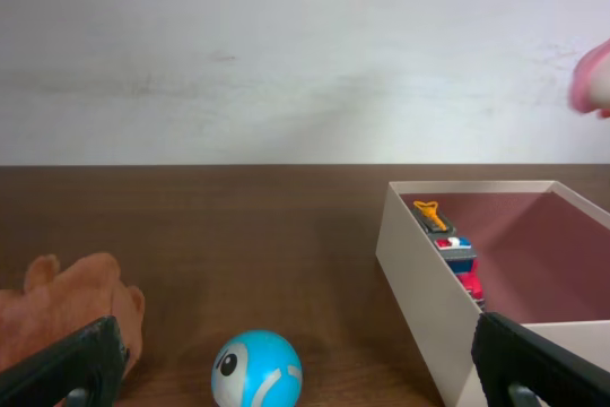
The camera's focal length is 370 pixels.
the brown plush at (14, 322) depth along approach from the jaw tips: 96 millimeters
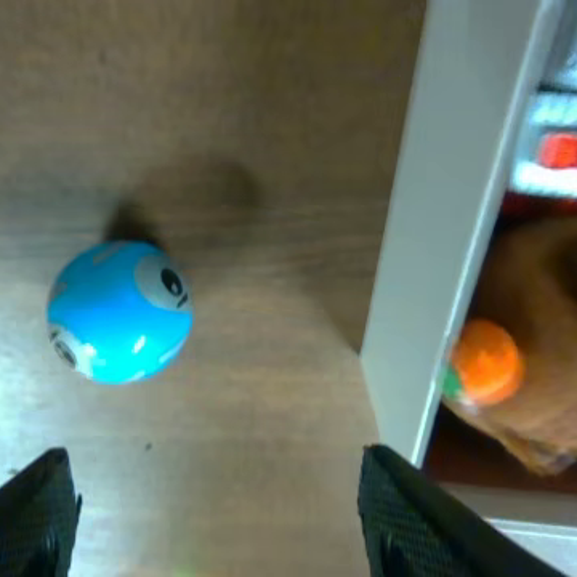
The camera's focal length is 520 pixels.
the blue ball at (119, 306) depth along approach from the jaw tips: 101 millimeters
